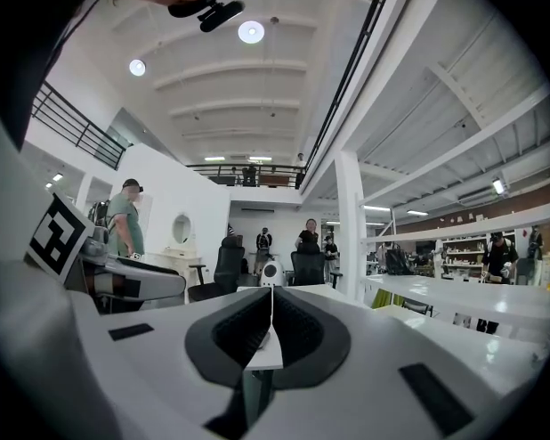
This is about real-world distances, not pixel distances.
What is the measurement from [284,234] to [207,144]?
6.00 metres

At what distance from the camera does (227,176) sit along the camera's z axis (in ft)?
14.17

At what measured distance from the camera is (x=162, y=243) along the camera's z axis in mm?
2218

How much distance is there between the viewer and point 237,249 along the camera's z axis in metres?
1.78

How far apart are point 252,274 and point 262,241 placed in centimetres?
118.5

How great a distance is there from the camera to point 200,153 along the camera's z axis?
6.63 m

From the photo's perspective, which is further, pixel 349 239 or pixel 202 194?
pixel 202 194

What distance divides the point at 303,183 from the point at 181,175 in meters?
2.89

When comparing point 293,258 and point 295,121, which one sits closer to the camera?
point 293,258

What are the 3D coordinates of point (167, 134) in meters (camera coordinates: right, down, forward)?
(-5.187, -4.164, 4.876)

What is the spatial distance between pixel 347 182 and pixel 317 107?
3.29m

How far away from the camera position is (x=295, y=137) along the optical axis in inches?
212.11

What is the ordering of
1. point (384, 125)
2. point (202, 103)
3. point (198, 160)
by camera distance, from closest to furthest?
point (384, 125)
point (202, 103)
point (198, 160)

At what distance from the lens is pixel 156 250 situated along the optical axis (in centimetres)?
218.2

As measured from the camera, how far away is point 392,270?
118.6 cm

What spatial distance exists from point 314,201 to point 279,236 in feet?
5.64

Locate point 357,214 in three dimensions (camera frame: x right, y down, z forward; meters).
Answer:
(0.953, -0.069, 1.429)

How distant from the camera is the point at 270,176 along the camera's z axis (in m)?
4.22

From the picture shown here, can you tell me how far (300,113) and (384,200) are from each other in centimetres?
492.8

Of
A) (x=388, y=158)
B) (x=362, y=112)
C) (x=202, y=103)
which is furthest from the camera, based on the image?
(x=202, y=103)

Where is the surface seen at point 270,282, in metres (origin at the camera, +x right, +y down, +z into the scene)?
(-0.062, 0.819, 1.663)

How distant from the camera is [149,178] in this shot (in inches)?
96.12

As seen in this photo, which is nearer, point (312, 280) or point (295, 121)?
point (312, 280)
